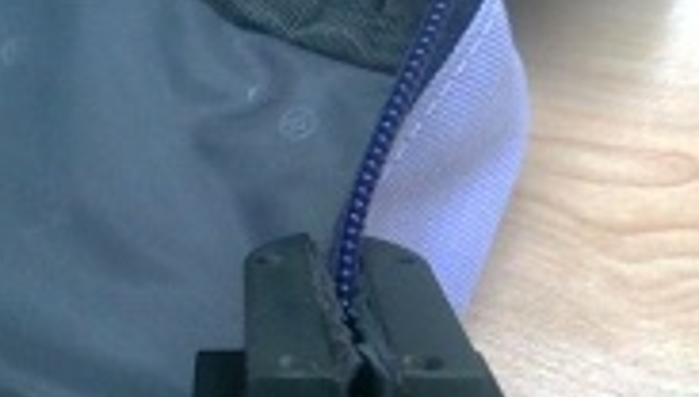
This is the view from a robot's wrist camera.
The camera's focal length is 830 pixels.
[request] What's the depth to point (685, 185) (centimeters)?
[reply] 14.8
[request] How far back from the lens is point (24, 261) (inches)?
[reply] 4.8
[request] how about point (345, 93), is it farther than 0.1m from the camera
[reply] Yes.
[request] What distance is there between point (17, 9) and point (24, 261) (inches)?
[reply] 2.5
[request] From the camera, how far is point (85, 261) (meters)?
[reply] 0.121
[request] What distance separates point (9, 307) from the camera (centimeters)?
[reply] 11.5
